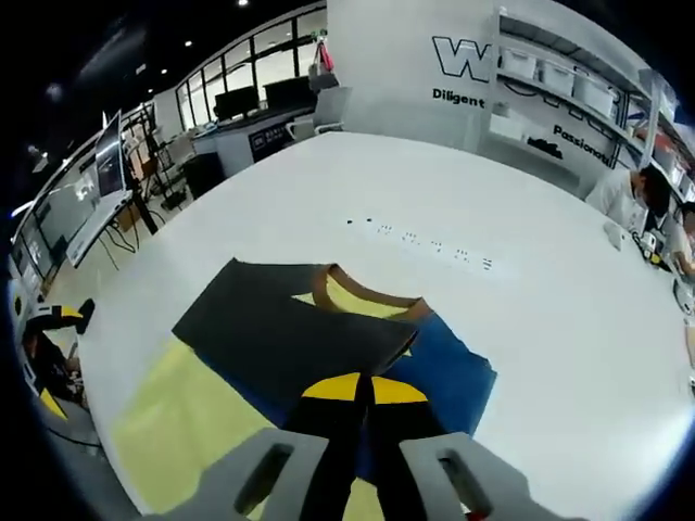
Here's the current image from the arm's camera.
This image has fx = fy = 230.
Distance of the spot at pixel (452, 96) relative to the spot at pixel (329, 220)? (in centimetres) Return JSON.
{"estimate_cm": 227.2}
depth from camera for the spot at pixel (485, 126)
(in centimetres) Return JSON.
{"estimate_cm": 125.3}
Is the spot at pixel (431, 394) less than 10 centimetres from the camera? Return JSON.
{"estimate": false}
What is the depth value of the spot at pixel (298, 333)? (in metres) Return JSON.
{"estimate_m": 0.229}
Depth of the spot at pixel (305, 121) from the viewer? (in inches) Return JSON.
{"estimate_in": 71.3}
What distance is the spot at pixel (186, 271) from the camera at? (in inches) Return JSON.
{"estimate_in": 12.1}
